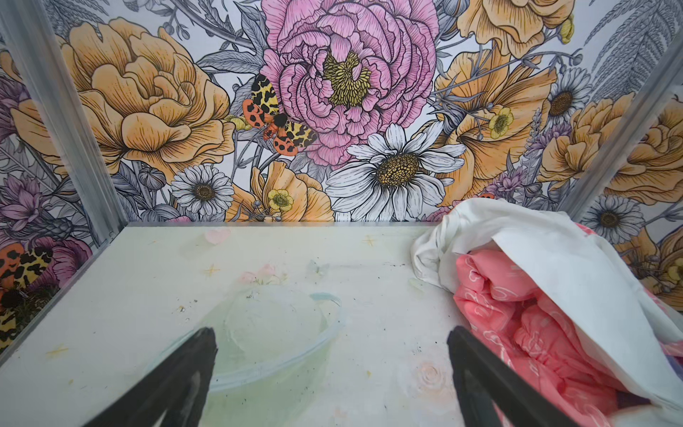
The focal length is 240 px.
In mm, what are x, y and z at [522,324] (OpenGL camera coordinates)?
(278, -163, -351)

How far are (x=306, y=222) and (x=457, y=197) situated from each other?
40.8cm

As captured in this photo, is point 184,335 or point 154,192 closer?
point 184,335

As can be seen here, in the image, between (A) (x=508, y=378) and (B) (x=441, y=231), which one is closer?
(A) (x=508, y=378)

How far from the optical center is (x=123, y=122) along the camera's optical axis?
1.478ft

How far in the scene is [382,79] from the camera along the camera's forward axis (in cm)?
47.5

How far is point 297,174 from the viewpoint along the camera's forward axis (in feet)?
1.802

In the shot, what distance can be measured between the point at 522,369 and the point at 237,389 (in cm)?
35.7

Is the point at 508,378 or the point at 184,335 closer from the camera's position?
the point at 508,378

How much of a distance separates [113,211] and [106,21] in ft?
1.101

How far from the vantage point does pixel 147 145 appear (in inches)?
18.70

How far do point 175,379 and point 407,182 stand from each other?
0.587m

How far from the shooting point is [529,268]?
1.025 ft

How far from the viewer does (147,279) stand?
1.342ft

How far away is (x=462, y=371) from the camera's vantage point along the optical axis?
0.089 m

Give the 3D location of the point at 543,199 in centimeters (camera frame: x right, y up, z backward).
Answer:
(61.2, 1.6, -69.8)

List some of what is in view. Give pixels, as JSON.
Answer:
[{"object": "clear dish", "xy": [273, 333]}]

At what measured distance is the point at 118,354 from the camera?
1.026 ft
